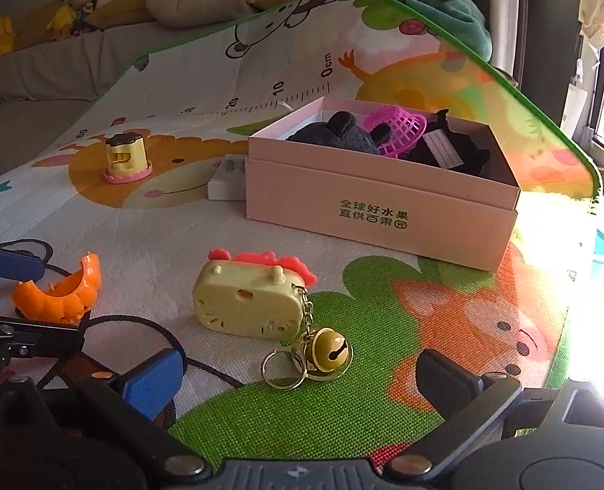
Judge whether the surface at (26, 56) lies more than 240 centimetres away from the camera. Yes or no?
No.
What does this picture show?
It shows a gripper's view of small toys and an open pink box on a cartoon-patterned play mat.
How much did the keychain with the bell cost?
Can't tell from the photo.
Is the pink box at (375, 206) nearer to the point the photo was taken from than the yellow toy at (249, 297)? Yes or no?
No.
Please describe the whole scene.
A colourful play mat with cartoon animals is spread out, with a gripper's dark and blue jaws along the bottom edge. On the mat are an open pink box holding dark items and a bright pink mesh object, a pale yellow keychain toy with a bell, a small yellow and pink toy, and an orange curved object. Bright light comes in from the right, and there is a sofa-like surface in the background.
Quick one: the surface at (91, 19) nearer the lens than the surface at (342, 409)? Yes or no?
No.
